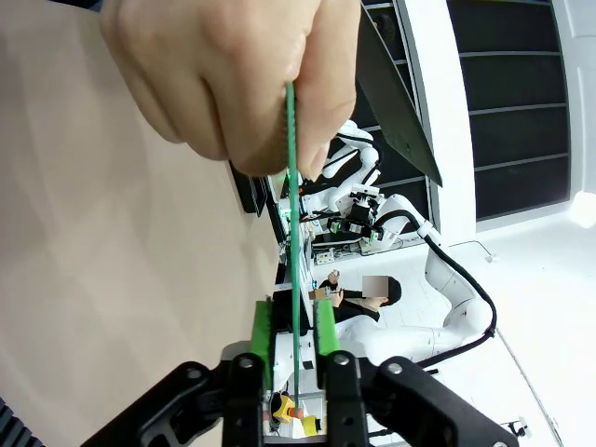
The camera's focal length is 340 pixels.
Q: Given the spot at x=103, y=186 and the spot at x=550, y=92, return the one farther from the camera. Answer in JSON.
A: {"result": "spot at x=550, y=92"}
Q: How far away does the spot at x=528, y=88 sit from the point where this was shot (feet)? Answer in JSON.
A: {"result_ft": 13}
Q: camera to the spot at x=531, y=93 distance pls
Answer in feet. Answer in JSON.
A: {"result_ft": 13}
